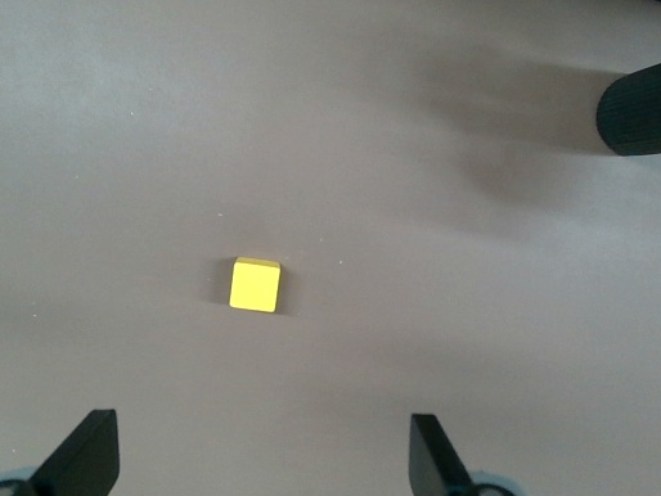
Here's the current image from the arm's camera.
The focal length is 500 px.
So how far away from us is the point at (349, 127) in this picture? (in m) No need to be exact. Answer in a sentence.
The camera is 0.57 m from the point at (349, 127).
Length of the straight line joining the point at (27, 192) and the point at (194, 382)? (in m) No need to be exact. Tell me briefly.
About 0.29 m.
Say the depth of the point at (163, 449). (in m) No need to be exact. Tell me briefly.
0.60 m or so.
For this image, determine the depth of the point at (207, 302). (in m) No need to be exact. Tell me briefly.
Looks like 0.58 m.
Find the depth of the point at (211, 204). (in m) No need to be exact. Tell me briefly.
0.57 m or so.
What is the distance between the camera and the point at (27, 192)? (in m) No need to be exact. Answer in a sentence.
That's 0.54 m.
From where this photo was taken, how far away is the point at (194, 382)? (in m) No need to be exact. Answer in a sentence.
The point at (194, 382) sits about 0.59 m away.
